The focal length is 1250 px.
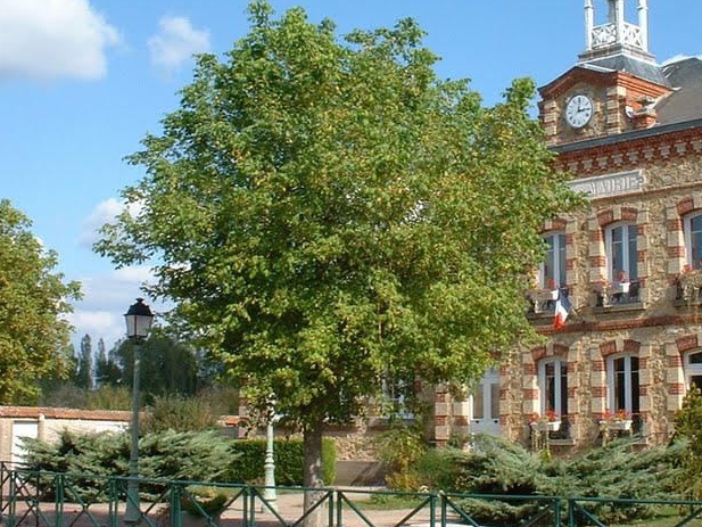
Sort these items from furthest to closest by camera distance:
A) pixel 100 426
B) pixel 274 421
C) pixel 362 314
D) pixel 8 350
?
pixel 100 426 → pixel 8 350 → pixel 274 421 → pixel 362 314

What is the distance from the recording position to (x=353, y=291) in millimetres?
15799

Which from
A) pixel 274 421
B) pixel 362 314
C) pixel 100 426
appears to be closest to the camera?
pixel 362 314

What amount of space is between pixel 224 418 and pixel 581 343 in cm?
1811

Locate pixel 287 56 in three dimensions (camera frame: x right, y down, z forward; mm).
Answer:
(-834, -2707, 16322)

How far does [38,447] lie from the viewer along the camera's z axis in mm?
23526

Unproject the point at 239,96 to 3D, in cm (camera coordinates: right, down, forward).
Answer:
(-148, -223, 1667)

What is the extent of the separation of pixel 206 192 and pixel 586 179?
45.8ft

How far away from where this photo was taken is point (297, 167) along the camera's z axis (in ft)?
50.5

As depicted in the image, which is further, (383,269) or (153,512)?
(153,512)

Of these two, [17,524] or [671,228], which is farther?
[671,228]

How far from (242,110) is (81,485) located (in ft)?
26.5

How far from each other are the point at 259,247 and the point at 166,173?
1.78 meters

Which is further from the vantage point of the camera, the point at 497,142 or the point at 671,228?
the point at 671,228

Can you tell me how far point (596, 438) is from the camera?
27.6 meters

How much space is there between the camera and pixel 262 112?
53.2 ft

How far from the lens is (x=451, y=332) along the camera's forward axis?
16334mm

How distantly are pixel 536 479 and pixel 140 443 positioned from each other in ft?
23.6

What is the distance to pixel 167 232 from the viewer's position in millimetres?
16182

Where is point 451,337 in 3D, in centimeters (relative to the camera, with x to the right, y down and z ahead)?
(129, 95, 1623)

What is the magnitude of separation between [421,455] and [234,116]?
12.1 meters

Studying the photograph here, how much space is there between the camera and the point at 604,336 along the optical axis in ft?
90.9

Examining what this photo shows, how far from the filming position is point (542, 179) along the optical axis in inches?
713
